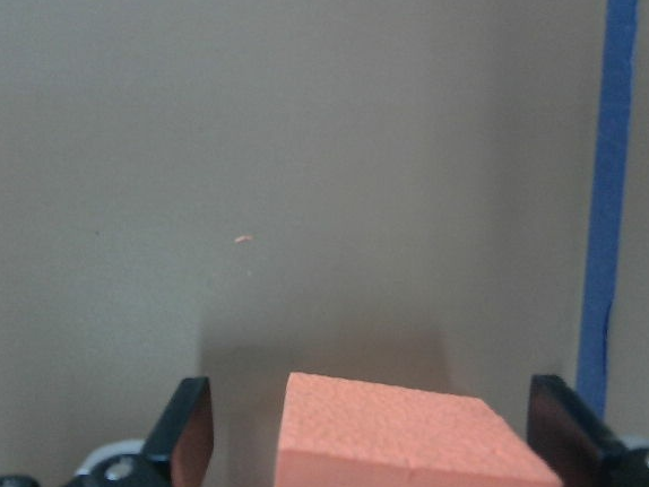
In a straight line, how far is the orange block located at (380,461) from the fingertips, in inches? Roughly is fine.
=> 2 inches
